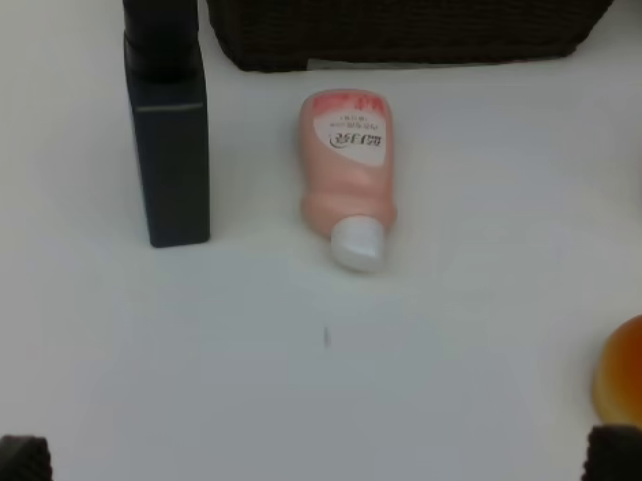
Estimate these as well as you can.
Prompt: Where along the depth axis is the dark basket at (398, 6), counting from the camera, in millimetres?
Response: approx. 496 mm

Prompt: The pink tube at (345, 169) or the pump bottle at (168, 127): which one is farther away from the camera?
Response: the pink tube

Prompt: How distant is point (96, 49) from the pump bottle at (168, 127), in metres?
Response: approx. 0.186 m

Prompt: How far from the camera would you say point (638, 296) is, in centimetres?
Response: approx. 45.6 cm

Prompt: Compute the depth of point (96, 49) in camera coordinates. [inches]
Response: approx. 20.8 in

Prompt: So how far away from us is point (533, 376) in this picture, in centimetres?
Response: approx. 42.0 cm

